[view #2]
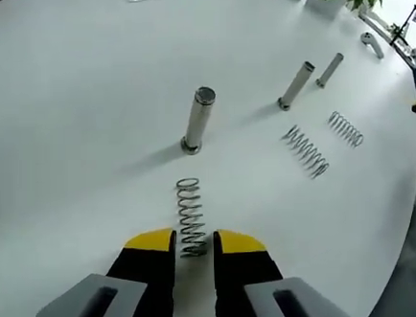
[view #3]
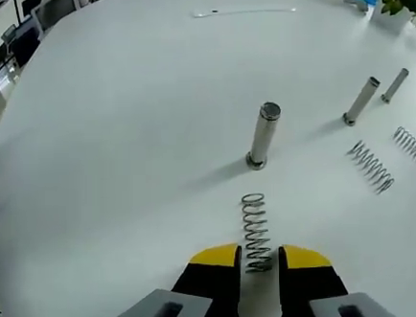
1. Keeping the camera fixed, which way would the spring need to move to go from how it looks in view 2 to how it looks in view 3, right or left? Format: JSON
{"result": "right"}
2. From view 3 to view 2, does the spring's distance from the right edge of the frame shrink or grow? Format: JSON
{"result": "grow"}
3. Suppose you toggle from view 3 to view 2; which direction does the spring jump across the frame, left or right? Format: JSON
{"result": "left"}
